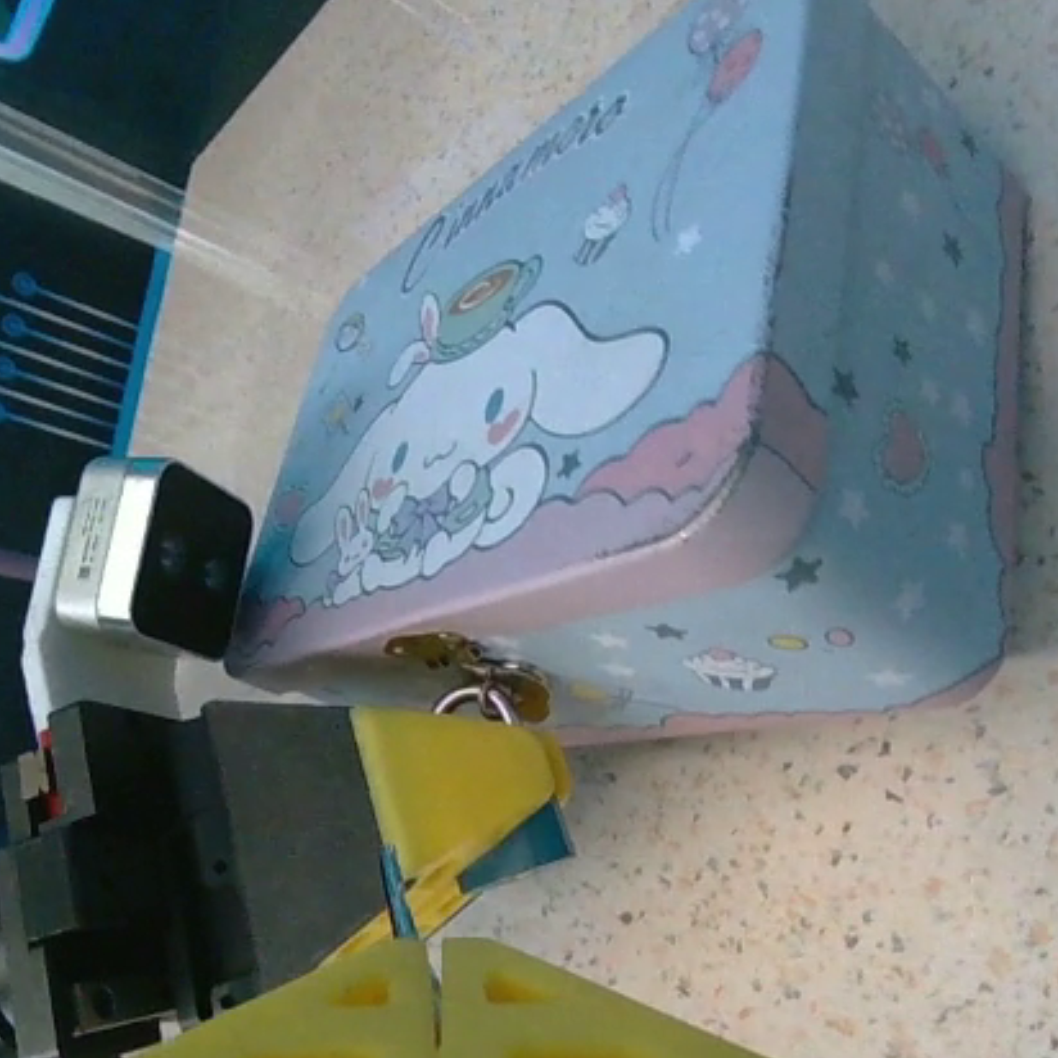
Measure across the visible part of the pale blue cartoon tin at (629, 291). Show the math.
True size ≈ 14.4 cm
Edges: (617, 731), (636, 46)
Size in the image = √((636 - 617)² + (731 - 46)²) = 685 px
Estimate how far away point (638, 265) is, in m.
0.18
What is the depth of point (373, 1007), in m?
0.08
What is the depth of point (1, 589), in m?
0.79
